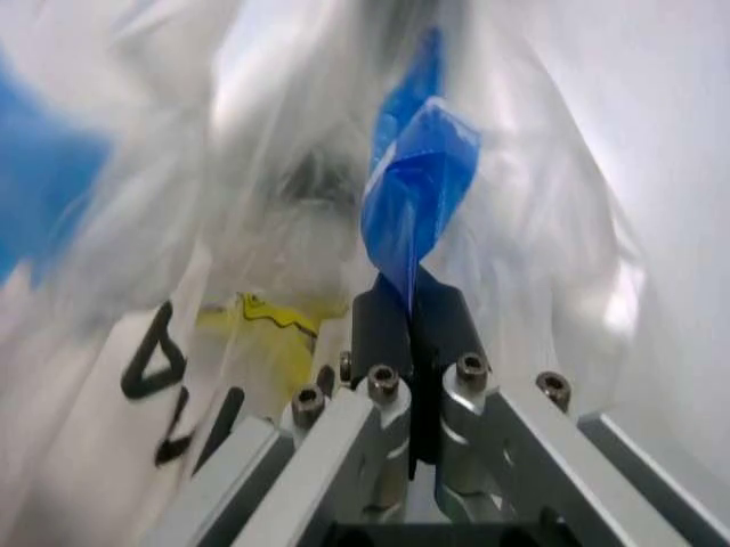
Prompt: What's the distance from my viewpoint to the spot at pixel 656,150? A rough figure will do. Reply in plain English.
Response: About 9 in from the camera.

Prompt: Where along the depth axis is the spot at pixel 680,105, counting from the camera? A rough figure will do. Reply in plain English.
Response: About 9 in.

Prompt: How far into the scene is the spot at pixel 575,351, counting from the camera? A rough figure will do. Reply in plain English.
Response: Looks like 8 in.

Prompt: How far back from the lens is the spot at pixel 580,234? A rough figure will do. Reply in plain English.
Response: 8 in.

